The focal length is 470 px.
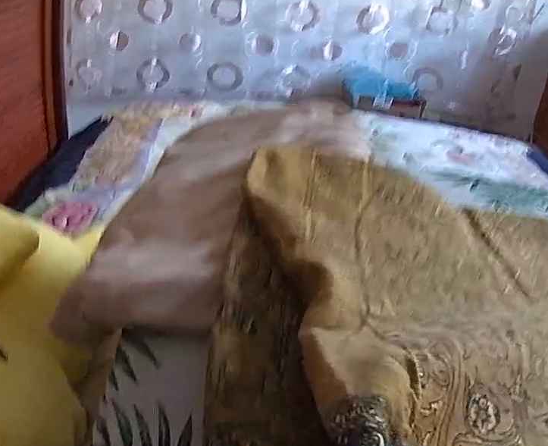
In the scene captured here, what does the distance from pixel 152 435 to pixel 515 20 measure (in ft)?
7.627

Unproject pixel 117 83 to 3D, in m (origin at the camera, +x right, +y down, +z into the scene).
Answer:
(-0.746, -0.682, 2.063)

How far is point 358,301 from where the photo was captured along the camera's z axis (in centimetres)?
21.4

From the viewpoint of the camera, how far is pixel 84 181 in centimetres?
91.1

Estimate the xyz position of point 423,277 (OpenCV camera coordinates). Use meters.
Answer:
(0.082, 0.029, 0.250)

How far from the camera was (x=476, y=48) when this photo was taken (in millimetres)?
1983

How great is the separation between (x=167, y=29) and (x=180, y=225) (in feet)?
6.372

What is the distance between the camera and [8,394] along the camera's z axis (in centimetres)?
34.1

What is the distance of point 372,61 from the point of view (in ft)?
6.766

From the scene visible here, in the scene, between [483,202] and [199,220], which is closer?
[199,220]

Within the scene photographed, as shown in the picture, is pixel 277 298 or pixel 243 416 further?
pixel 277 298

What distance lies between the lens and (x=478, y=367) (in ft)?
0.605

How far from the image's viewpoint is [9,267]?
0.409 m

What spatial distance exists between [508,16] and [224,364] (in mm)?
2282

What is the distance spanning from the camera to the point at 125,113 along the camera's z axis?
4.391ft

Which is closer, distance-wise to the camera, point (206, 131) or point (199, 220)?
point (199, 220)

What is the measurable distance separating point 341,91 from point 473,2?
0.750 meters
